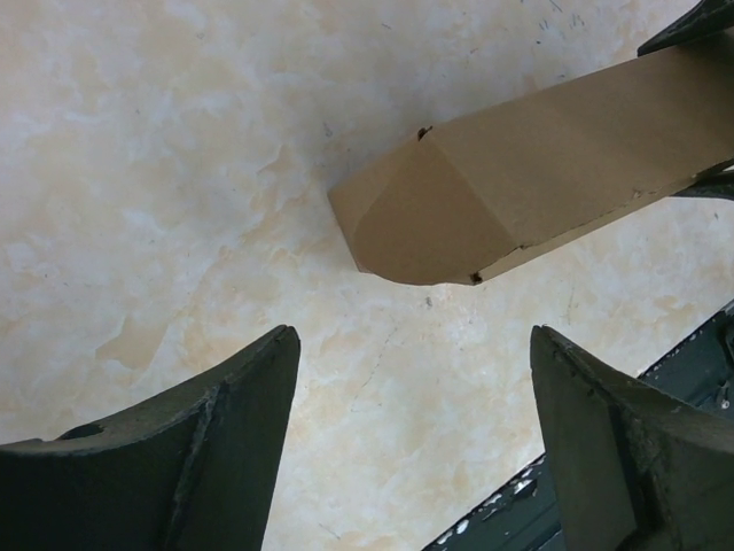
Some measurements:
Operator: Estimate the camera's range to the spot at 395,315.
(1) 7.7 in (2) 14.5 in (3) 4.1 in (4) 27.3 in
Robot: (2)
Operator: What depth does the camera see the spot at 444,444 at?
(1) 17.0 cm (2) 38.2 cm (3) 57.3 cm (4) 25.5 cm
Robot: (2)
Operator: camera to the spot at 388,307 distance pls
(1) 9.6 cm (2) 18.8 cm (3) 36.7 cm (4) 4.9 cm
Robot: (3)
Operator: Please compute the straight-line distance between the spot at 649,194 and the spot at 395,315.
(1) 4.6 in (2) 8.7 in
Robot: (2)
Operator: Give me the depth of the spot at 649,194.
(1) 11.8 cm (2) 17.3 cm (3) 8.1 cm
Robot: (2)
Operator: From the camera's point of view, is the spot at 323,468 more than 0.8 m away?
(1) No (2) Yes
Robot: (1)
